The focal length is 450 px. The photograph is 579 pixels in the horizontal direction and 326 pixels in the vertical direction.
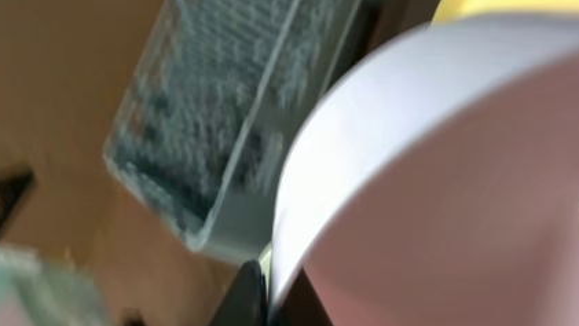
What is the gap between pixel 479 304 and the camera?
0.140m

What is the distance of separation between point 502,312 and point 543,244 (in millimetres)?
24

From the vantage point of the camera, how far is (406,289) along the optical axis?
13.7cm

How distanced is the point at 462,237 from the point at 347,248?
3.7 cm

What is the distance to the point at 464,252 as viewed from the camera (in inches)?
5.42

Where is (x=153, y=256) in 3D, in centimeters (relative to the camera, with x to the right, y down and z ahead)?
(-23.3, 15.9, 75.9)

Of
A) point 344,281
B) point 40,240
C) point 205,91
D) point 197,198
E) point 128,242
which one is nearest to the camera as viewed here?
point 344,281

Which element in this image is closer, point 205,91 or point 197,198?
point 197,198

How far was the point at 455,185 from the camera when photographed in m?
0.128

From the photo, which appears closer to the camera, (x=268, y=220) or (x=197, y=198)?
(x=268, y=220)

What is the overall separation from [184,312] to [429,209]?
55.0cm

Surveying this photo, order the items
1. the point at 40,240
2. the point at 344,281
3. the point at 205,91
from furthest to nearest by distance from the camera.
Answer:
the point at 40,240 → the point at 205,91 → the point at 344,281

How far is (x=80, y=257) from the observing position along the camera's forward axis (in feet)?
3.296

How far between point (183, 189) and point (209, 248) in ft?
0.906

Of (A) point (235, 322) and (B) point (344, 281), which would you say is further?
(B) point (344, 281)

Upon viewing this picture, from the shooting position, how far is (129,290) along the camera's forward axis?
0.794m

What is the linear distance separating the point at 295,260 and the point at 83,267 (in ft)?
3.524

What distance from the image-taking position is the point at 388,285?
135 mm

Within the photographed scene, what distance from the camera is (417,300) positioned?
0.138m

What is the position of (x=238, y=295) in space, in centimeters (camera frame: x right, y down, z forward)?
(-0.9, 2.2, 7.7)

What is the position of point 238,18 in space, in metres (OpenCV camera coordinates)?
(-0.085, -0.241, 0.727)

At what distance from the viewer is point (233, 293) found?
0.255 ft

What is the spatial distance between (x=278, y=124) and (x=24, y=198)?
0.258 meters
